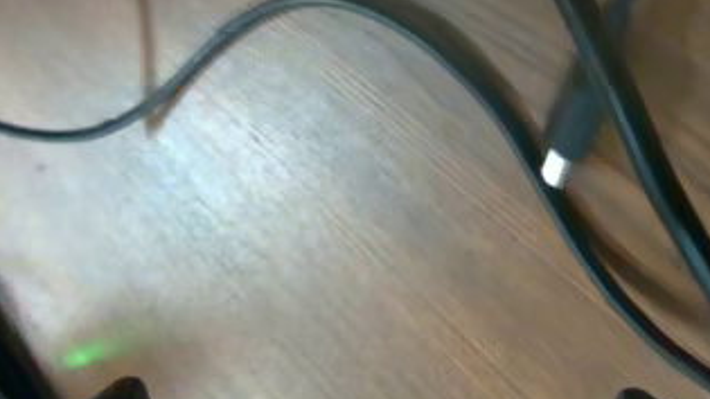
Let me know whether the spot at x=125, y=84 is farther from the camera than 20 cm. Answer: Yes
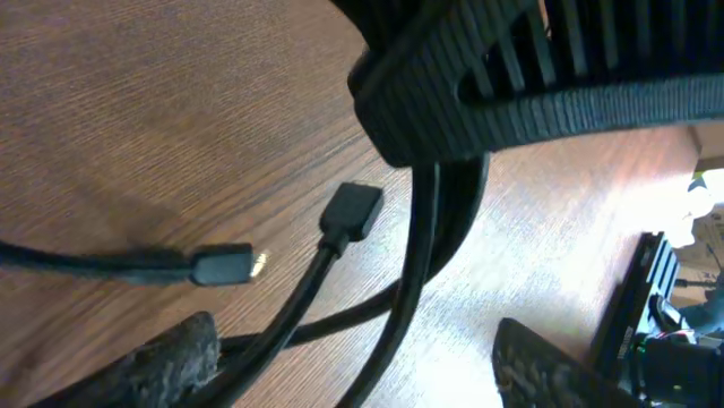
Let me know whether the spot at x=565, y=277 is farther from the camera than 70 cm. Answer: No
